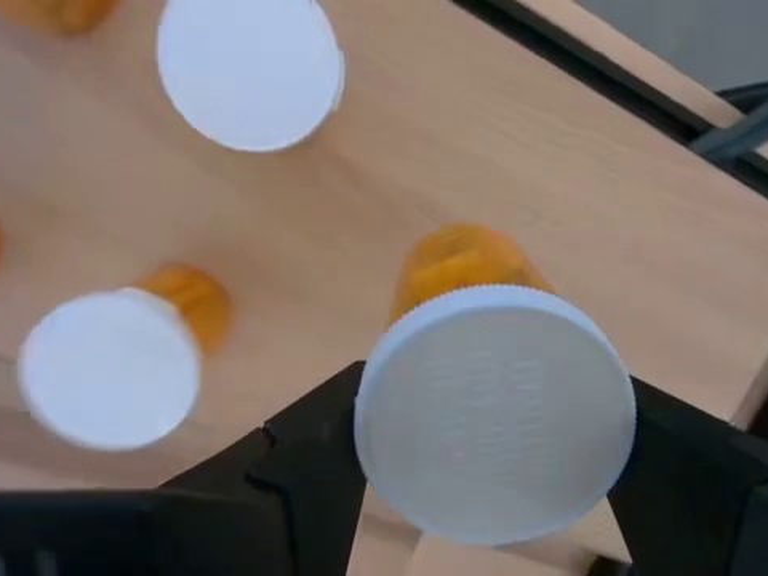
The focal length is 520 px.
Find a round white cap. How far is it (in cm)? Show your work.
Pixel: (250, 58)
Endpoints: (160, 76), (343, 76)
Span in pixels = 343 - 160 = 183 px
Actual span ~ 4.6 cm
Depth = focal length * actual span / span in pixels = 520 * 4.6 / 183 = 13.1 cm
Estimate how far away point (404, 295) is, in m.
0.13
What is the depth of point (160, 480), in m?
0.27
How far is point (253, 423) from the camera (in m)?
0.23
